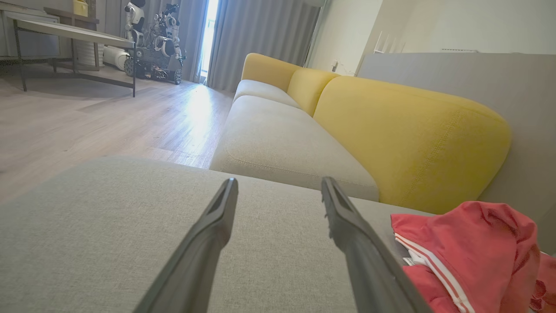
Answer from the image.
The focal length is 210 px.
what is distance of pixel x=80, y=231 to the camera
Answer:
23.3 centimeters.
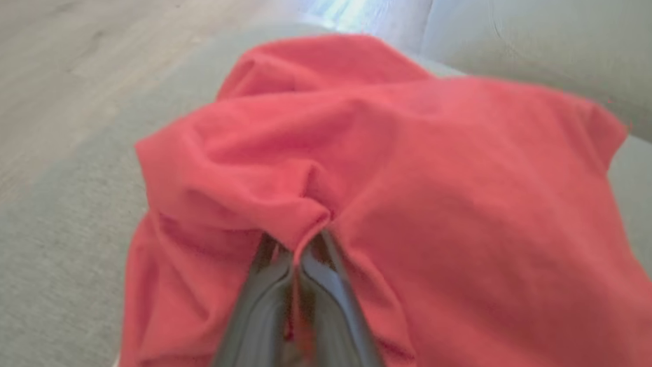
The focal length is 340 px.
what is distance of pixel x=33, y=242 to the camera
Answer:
13.2 centimeters.
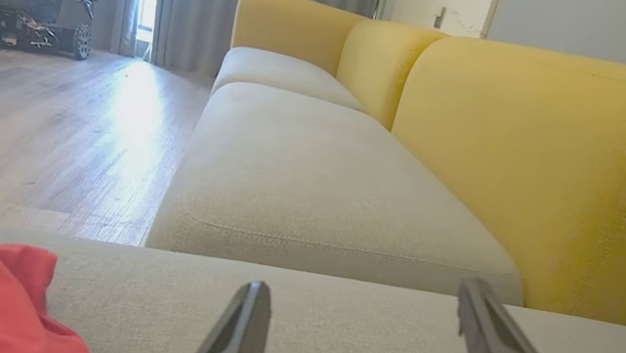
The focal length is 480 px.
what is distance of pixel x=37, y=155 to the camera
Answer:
155.9 centimeters.
